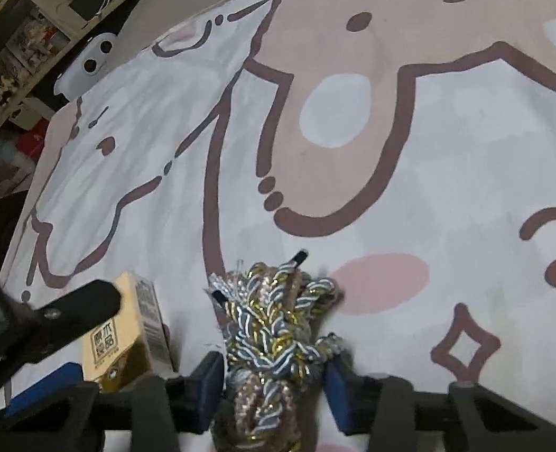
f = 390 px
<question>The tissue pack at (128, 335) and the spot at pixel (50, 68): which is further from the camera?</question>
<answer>the spot at pixel (50, 68)</answer>
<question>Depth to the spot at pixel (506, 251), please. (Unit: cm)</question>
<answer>14.3 cm</answer>
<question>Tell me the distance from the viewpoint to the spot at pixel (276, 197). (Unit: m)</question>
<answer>0.220 m</answer>
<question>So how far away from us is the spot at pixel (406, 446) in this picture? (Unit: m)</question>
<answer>0.059 m</answer>
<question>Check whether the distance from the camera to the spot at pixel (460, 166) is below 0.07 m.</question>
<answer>no</answer>
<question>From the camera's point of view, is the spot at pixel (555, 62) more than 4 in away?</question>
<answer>yes</answer>
